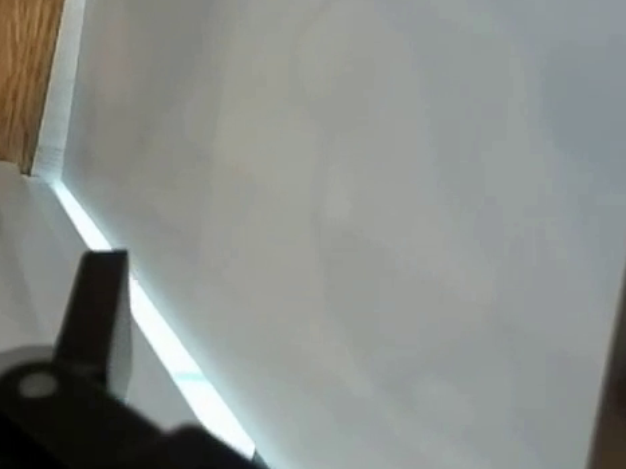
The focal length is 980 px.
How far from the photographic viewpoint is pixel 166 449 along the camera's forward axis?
96 millimetres

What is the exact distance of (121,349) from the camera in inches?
5.50

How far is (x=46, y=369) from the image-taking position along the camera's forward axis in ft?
0.382

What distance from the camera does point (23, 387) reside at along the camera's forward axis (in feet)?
0.369

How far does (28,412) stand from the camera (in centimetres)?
10.9

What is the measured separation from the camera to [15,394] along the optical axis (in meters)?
0.112

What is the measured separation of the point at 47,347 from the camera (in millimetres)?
499

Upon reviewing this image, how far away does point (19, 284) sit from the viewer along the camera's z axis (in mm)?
603

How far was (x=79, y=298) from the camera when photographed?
138 mm
